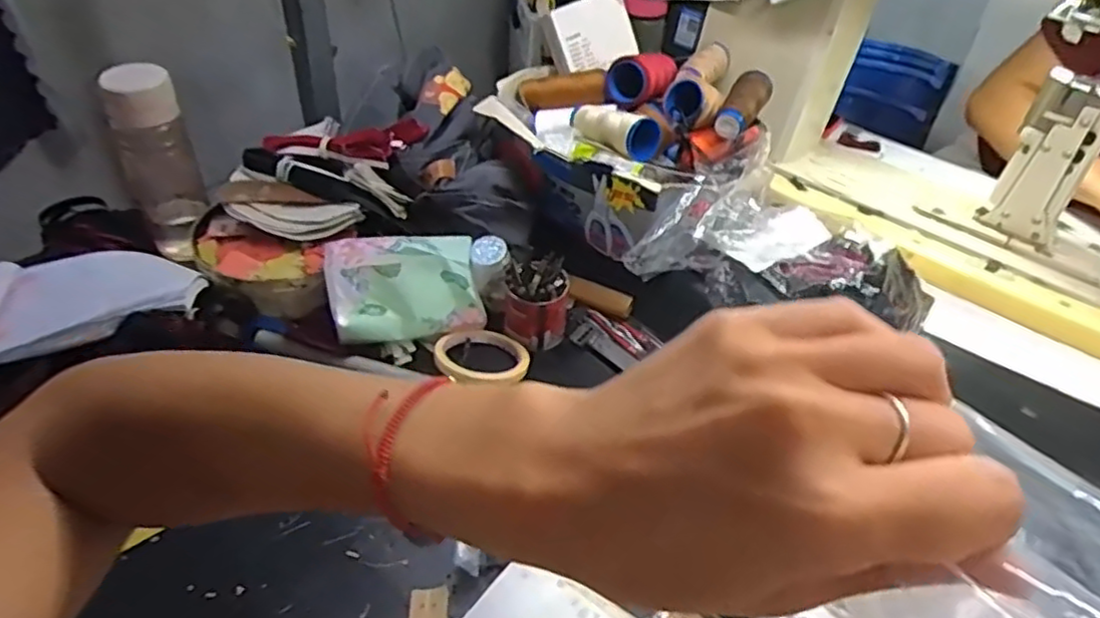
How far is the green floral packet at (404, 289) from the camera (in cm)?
70.3
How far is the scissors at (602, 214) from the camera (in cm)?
69.5
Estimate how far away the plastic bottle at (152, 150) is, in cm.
77.4
